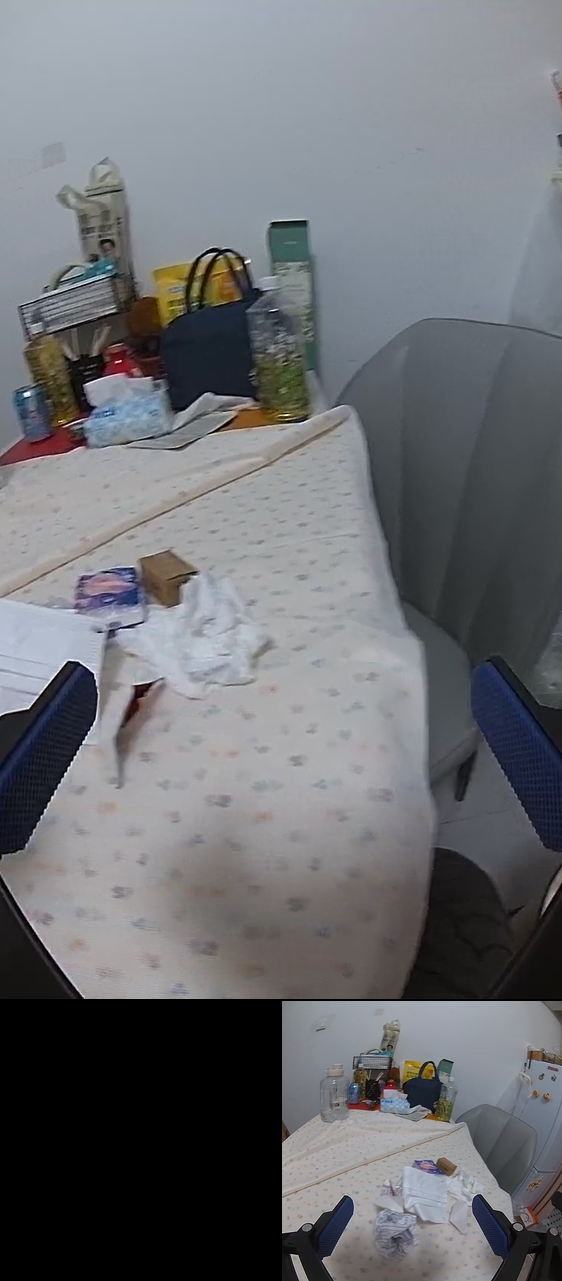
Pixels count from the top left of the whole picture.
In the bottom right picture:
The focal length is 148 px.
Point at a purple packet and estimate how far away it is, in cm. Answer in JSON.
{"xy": [426, 1166], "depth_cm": 34.9}
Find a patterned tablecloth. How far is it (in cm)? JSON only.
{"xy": [320, 1169], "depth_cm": 29.7}
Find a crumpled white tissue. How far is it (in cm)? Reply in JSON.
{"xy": [464, 1187], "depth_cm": 31.8}
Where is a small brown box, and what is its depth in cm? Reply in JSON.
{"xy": [446, 1165], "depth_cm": 35.8}
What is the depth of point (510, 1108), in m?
1.085
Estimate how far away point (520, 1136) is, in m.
0.563
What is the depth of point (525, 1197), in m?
0.999
